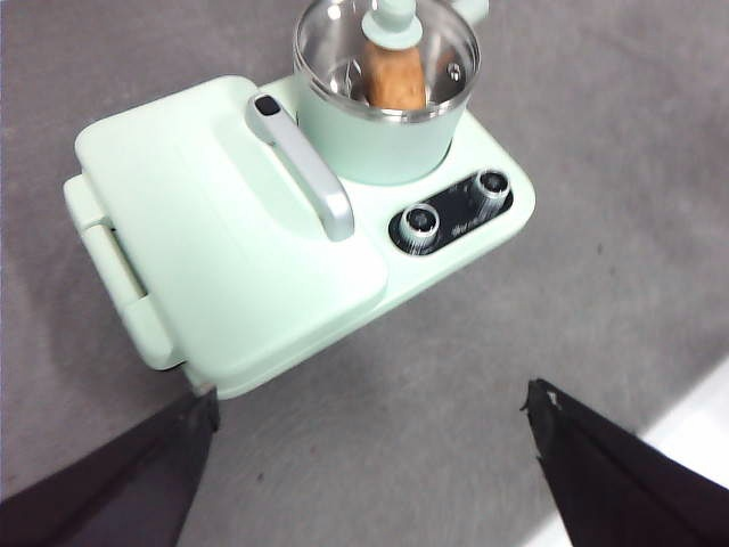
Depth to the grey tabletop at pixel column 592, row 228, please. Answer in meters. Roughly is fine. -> 0.56
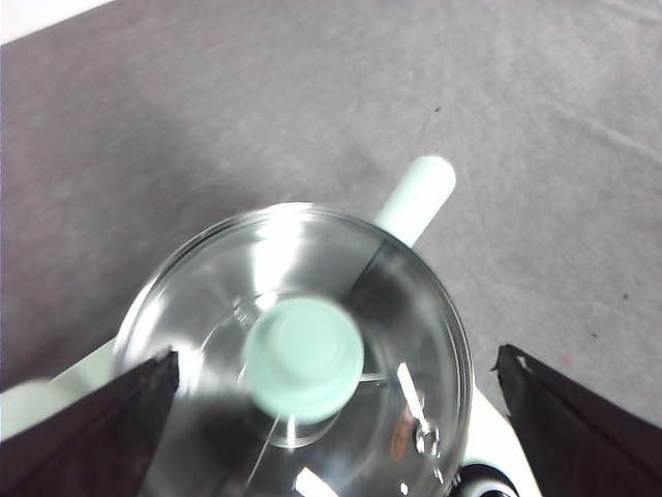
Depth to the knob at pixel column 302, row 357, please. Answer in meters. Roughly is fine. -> 0.17
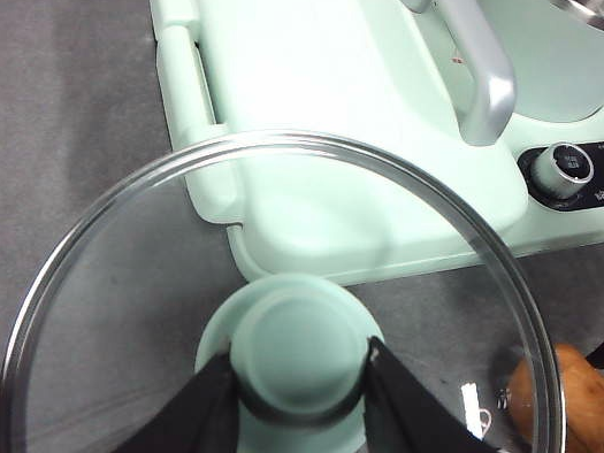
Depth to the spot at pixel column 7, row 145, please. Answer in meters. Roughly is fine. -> 0.34
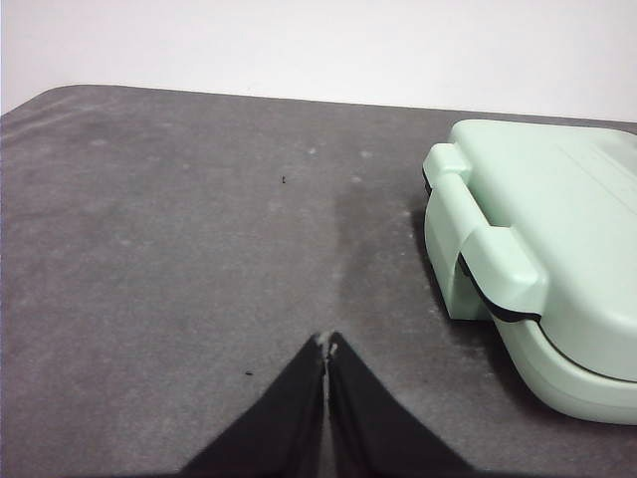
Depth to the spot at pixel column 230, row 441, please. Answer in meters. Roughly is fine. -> 0.07
